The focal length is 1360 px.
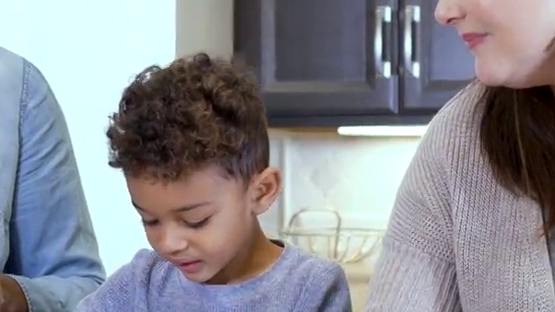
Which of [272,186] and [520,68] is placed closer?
[520,68]

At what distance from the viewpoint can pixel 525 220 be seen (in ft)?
4.47

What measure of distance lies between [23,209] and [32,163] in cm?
6

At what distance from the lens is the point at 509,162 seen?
139 centimetres

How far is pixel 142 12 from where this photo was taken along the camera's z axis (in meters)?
3.18

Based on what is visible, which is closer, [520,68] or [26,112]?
[520,68]

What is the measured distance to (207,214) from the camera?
1.69 m

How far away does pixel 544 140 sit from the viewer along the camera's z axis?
1383mm

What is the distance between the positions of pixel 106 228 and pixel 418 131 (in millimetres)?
793

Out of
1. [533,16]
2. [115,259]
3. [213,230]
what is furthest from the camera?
[115,259]

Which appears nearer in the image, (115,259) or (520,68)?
(520,68)

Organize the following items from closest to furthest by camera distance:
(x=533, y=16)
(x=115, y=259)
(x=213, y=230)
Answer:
1. (x=533, y=16)
2. (x=213, y=230)
3. (x=115, y=259)

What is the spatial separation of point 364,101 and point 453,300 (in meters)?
1.76

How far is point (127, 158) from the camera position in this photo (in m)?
1.74

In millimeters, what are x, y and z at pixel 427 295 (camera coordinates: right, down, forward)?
(154, 144, 1391)

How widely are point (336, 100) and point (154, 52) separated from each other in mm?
439

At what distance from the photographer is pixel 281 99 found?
10.4 feet

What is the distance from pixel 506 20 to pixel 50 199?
0.76 meters

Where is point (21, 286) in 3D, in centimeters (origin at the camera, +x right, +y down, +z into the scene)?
(-33, 17, 172)

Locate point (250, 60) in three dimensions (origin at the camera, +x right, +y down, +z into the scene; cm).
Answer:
(-6, -22, 319)

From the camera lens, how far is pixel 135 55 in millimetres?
3198

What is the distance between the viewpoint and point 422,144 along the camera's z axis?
147 cm

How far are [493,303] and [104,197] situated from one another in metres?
2.00
